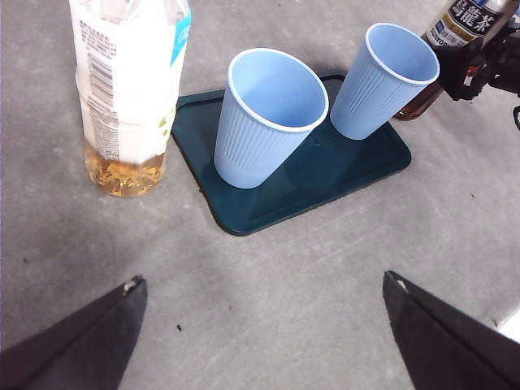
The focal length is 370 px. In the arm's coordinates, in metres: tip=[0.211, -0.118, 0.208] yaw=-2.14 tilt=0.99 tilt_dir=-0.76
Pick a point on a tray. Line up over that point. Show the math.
Tray: pixel (325, 171)
Going straight down, the gripper lands at: (197, 378)
Gap right in the picture ≈ 0.121 m
Gap up in the picture ≈ 0.212 m
Picture right, in the arm's axes = (cos(yaw), sin(yaw)) = (cos(-2.14), sin(-2.14)) = (-0.539, -0.842)
Picture up, in the arm's axes = (-sin(yaw), cos(yaw)) = (0.842, -0.539)
Move = gap right × picture right + gap up × picture up = 0.121 × (-0.539, -0.842) + 0.212 × (0.842, -0.539) = (0.113, -0.216) m
New position = tip + move = (0.211, -0.118) + (0.113, -0.216) = (0.324, -0.334) m
Distance to move = √(0.113² + (-0.216)²) = 0.244 m
Lined up before moving (within 0.02 m)? 0.244 ≥ 0.02, so no
